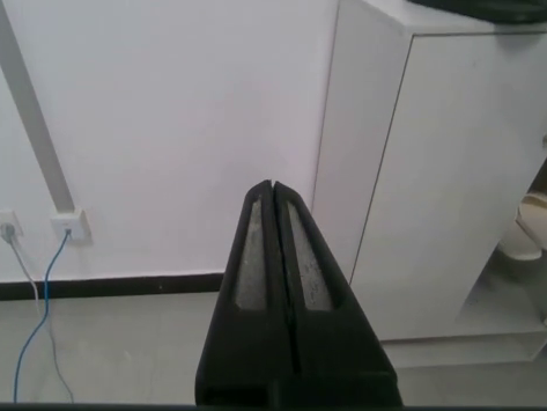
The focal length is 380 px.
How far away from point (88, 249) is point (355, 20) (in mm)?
678

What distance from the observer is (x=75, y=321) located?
0.826 m

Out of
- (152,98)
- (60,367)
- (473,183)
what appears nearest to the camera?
(473,183)

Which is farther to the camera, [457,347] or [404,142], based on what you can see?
[457,347]

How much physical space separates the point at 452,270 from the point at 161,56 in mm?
580

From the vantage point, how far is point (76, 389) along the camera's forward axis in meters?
0.729

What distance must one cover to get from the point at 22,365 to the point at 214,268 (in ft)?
1.506

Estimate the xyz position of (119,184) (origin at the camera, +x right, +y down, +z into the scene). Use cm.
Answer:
(-30.0, -4.1, 70.7)

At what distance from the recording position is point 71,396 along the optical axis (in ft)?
2.334

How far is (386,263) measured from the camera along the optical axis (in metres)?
0.591

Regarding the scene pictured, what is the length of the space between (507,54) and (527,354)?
76.0cm

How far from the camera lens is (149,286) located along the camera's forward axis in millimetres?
864

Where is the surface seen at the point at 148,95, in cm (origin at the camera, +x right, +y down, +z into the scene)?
(-21.2, -18.5, 61.9)

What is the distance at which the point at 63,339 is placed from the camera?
795 millimetres

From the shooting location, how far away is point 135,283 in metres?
0.854

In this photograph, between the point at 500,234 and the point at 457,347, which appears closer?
the point at 500,234

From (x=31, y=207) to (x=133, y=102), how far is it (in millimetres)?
315

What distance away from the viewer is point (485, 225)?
57.1 centimetres

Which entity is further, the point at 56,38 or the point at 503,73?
the point at 56,38

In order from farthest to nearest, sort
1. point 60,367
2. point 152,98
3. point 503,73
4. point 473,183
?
1. point 60,367
2. point 152,98
3. point 473,183
4. point 503,73

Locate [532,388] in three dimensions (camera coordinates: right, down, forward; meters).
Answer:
(0.546, 0.388, 0.836)

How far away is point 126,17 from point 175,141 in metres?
0.212

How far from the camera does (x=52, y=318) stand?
0.825 m
